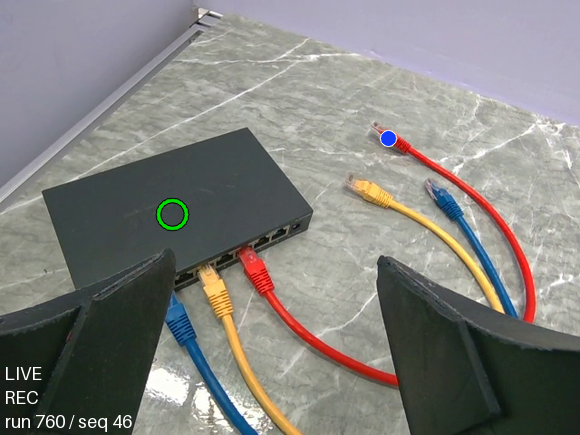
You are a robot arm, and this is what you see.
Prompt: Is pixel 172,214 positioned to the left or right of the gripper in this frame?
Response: left

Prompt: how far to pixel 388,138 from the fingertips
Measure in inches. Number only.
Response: 9.4

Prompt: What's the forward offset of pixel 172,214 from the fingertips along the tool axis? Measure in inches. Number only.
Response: 2.9

